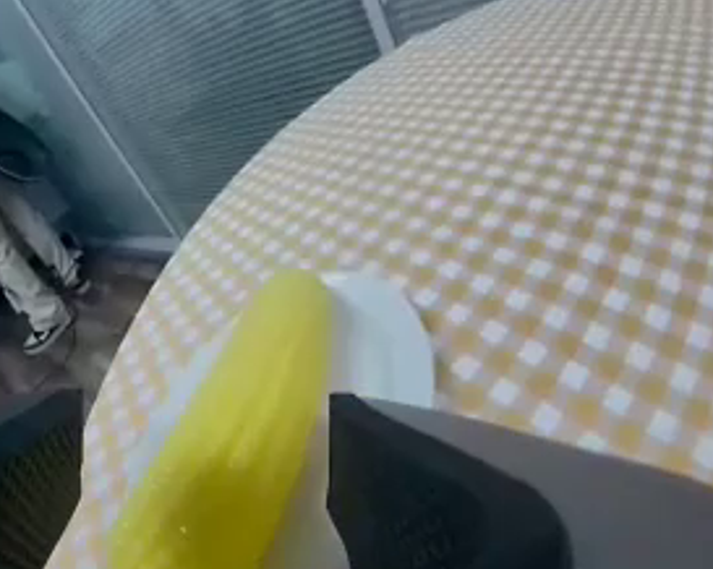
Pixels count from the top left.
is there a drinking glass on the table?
no, there's no drinking glass on the table.
The point at <118, 374> is how far from the camera?
~23.7 cm.
Give me the depth of the corn cob at <225, 447>.
~14.3 cm.
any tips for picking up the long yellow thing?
grip it gently around the middle
For this image, determine the depth of the small white plate at <382, 340>.
~19.3 cm.
Work out how far the point at <118, 191> is from the camera's viewpoint.
~149.3 cm.
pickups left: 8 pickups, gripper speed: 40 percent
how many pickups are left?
8 pickups
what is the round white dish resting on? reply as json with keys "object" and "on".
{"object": "white plate", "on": "checkered tablecloth"}
